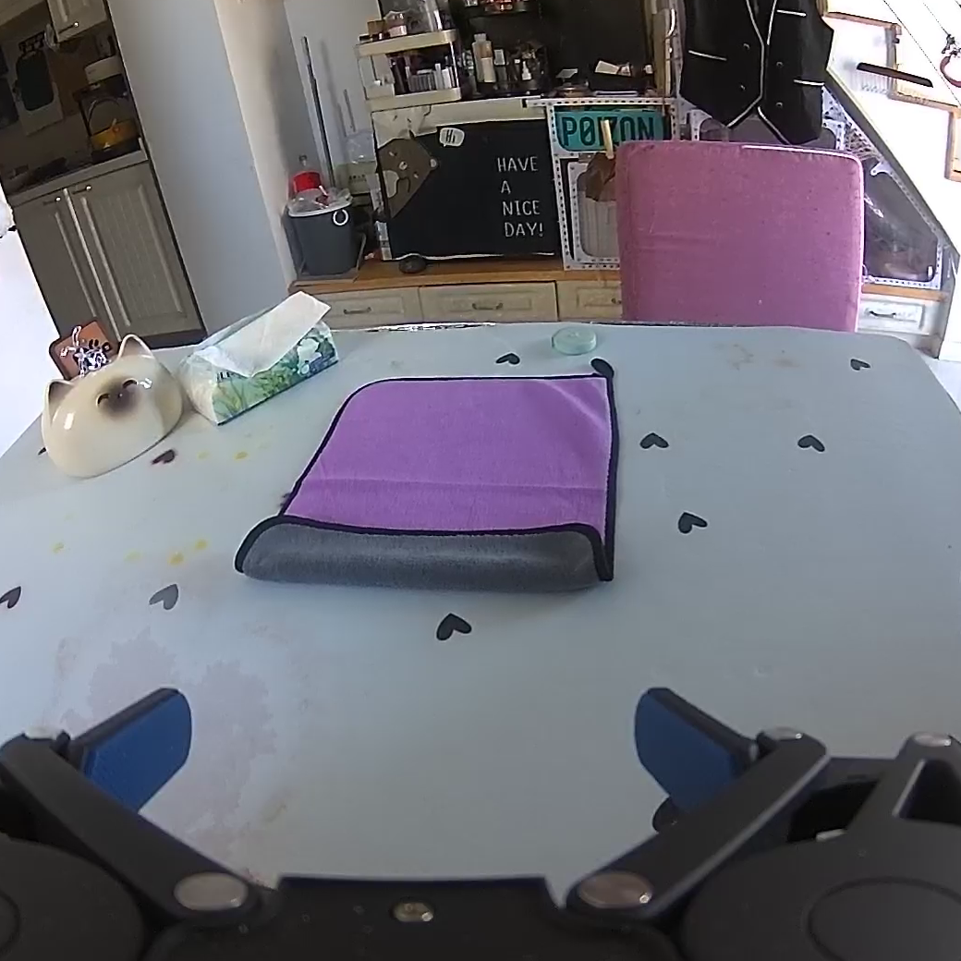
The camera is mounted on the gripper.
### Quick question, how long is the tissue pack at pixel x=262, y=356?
18.1 centimeters

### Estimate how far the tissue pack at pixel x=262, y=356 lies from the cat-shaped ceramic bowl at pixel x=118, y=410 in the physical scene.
18.0 centimeters

